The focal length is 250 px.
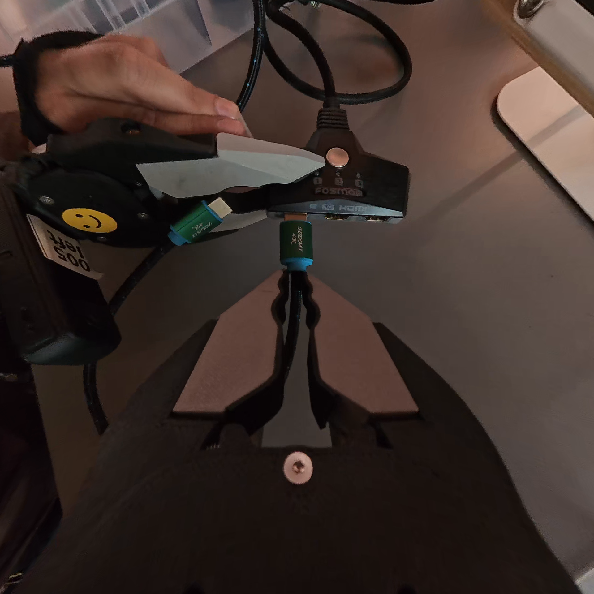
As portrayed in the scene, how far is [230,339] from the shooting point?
86 millimetres

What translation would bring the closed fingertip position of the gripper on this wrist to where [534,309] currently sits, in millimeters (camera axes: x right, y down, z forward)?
(174, 23, 29)

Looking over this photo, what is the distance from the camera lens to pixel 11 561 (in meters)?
0.294

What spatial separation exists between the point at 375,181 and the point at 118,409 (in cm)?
25.4

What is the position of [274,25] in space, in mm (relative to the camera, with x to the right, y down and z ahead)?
(-23, -284, 260)

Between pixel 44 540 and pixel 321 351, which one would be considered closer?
pixel 321 351

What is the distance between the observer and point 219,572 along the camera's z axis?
3.8cm

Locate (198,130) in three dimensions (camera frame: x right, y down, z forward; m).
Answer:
(-0.053, -0.089, 0.133)

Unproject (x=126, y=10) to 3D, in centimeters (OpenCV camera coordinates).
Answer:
(-13.8, -23.2, 20.2)

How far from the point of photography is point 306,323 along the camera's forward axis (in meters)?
0.115

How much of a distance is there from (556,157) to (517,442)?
0.721 ft

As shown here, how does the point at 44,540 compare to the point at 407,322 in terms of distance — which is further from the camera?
the point at 44,540

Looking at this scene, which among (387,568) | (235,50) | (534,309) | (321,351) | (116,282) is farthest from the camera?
(235,50)

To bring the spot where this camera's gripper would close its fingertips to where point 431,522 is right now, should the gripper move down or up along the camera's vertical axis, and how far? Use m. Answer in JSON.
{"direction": "down", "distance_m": 0.053}

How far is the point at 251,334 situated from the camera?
8.9cm

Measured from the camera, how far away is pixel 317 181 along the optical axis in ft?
0.505

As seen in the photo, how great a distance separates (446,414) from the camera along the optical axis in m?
0.064

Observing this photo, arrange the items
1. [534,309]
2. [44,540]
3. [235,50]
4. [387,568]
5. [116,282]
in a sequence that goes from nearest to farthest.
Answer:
[387,568] → [534,309] → [116,282] → [235,50] → [44,540]

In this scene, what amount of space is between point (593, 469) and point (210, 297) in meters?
0.288

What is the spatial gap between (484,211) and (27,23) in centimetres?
37.0

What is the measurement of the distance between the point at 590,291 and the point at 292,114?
0.282m

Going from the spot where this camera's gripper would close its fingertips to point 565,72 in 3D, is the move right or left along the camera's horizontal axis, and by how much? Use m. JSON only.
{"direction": "right", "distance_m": 0.137}

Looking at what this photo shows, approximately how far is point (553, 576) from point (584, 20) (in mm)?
207

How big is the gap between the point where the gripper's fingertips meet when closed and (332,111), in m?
0.114

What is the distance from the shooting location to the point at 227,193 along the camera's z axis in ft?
0.569

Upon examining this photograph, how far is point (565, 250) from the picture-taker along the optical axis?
18.8 centimetres
